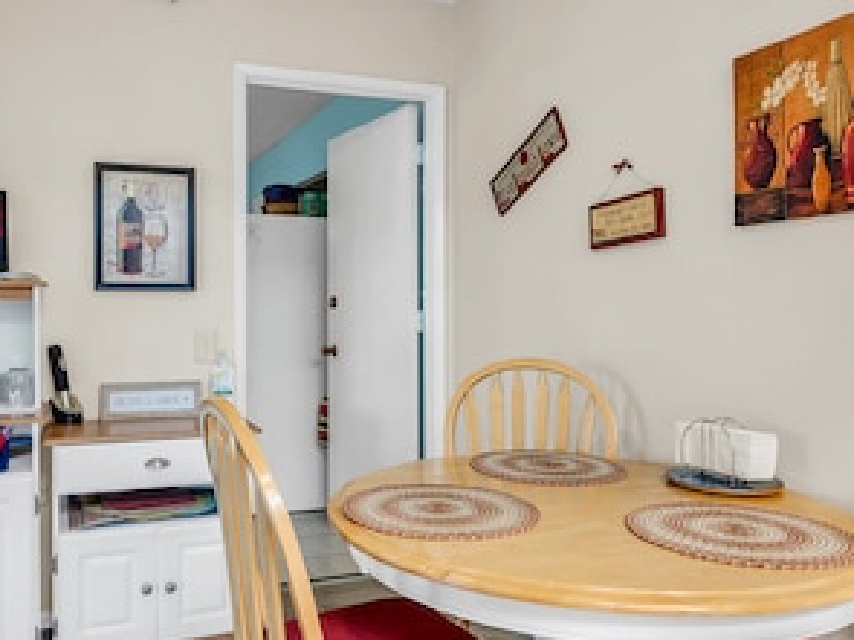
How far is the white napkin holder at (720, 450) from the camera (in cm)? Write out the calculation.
Endpoints: (675, 441), (778, 459)
Real size ~ 23.5 cm
Size in the image = sqrt((778 - 675)**2 + (459 - 441)**2) = 105 px
Focal length ~ 740 px
Depth = focal length * real size / size in the image = 740 * 23.5 / 105 = 165.6 cm
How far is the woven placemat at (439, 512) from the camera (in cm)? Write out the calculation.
Endpoints: (340, 512), (539, 513)
Real size ~ 40.0 cm
Size in the image = sqrt((539 - 340)**2 + (513 - 512)**2) = 199 px
Depth = focal length * real size / size in the image = 740 * 40.0 / 199 = 148.7 cm
